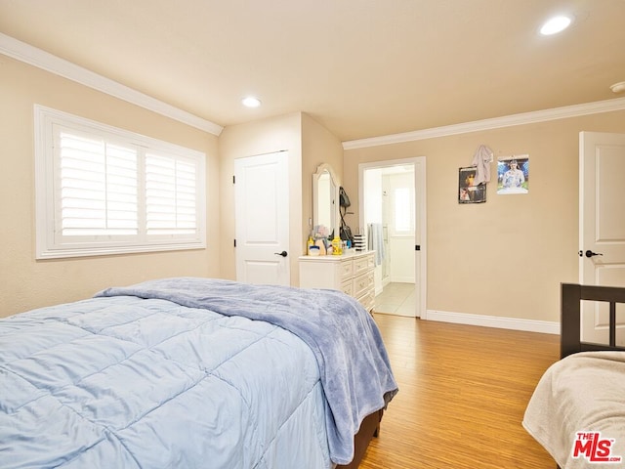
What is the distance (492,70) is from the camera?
2436mm

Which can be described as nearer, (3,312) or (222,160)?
(3,312)

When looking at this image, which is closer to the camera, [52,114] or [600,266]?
[52,114]

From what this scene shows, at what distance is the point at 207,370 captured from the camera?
2.80 ft

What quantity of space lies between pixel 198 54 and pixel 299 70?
0.77m

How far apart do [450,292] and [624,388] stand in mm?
2928

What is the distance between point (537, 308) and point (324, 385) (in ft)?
11.2

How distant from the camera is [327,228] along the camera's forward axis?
370 cm

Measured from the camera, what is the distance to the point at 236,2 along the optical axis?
5.54 feet

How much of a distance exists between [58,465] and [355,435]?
1.19 m

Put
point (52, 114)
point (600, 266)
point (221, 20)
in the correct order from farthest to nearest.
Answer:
point (600, 266) > point (52, 114) > point (221, 20)

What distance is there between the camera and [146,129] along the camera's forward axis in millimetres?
2912

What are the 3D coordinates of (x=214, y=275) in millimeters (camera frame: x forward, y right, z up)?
(3670, -1233, -509)

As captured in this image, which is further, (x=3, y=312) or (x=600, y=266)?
(x=600, y=266)

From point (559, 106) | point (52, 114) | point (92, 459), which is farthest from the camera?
point (559, 106)

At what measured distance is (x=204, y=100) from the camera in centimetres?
294

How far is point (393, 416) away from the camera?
190 centimetres

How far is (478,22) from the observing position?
6.10 feet

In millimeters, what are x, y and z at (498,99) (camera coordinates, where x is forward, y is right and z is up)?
(2969, 1891, 1375)

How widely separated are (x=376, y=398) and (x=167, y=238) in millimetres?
2604

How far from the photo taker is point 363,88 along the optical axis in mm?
2705

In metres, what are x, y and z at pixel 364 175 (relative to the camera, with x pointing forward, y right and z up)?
(4.34, 0.78, 0.88)

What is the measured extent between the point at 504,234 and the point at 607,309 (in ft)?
3.78
